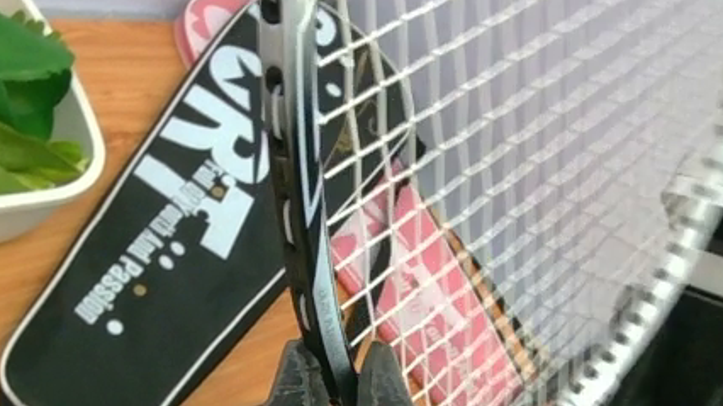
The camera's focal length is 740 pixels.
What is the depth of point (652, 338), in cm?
29.8
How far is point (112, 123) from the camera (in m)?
0.654
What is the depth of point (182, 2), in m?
0.819
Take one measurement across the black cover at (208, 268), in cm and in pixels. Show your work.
Real size ≈ 15.6 cm
Edge pixels: (104, 198), (267, 308)
Size in the image = sqrt((267 - 104)^2 + (308 - 198)^2) = 197 px
